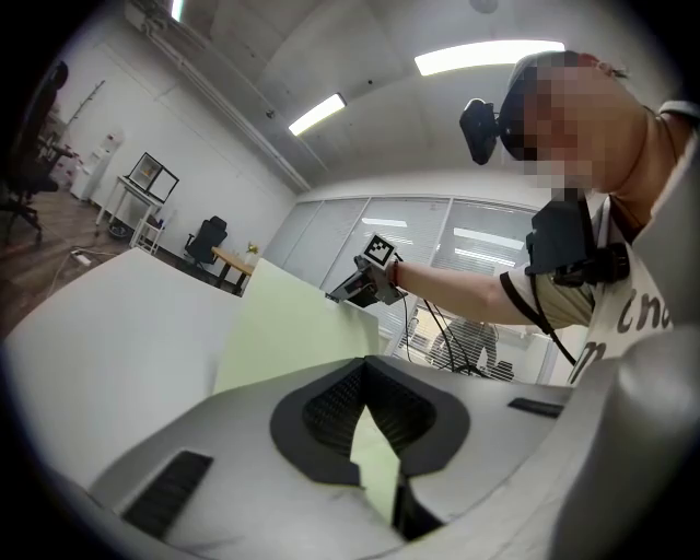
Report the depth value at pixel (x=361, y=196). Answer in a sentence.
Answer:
Along the camera's viewing axis, pixel (x=361, y=196) is 7.3ft out.
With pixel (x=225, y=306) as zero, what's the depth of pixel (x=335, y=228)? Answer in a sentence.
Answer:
How much farther pixel (x=335, y=228) is than pixel (x=225, y=306) from the camera: 5.7ft.
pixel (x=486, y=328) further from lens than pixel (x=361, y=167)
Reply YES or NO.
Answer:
NO
